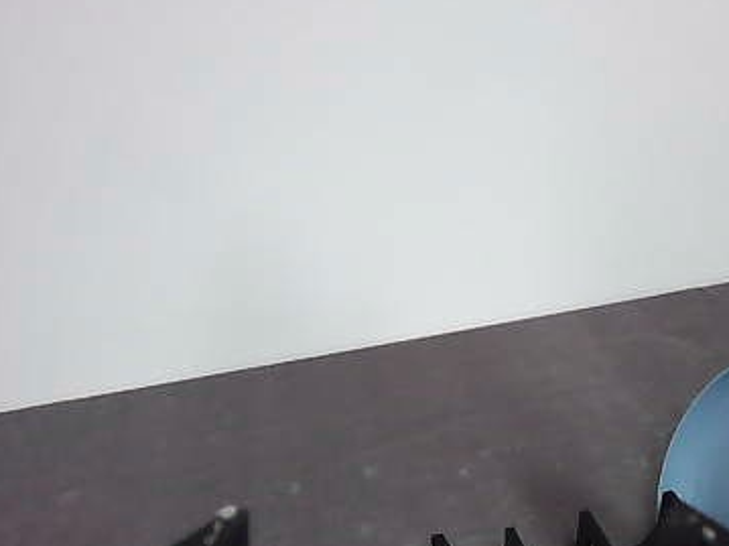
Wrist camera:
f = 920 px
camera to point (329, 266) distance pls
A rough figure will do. about 92 centimetres
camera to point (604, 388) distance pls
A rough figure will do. about 85 centimetres
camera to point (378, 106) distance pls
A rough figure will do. about 86 centimetres
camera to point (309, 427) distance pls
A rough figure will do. about 85 centimetres
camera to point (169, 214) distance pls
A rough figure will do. about 87 centimetres
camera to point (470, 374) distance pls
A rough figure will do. about 89 centimetres
